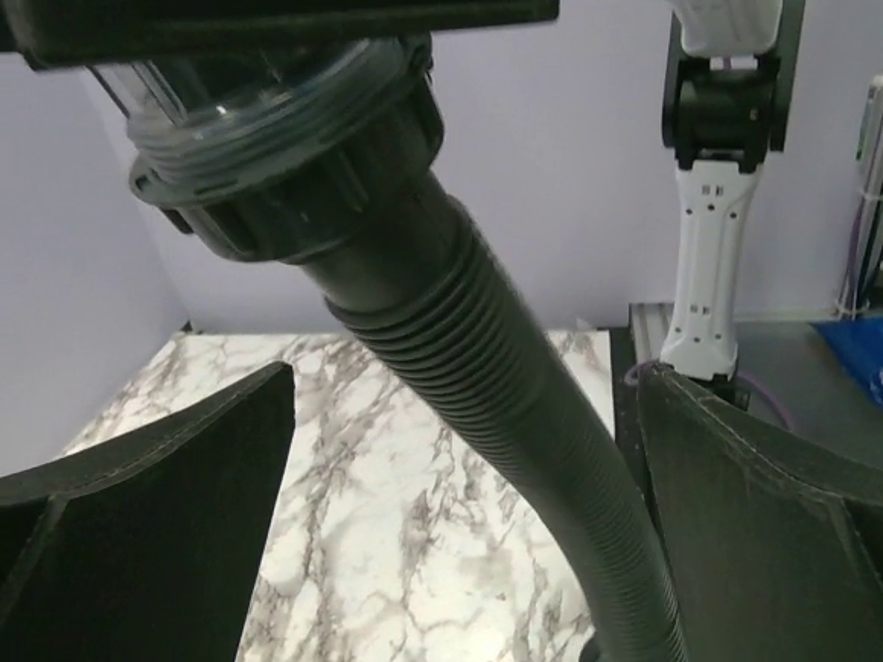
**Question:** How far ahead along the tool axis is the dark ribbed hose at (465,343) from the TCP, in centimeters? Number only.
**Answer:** 0.6

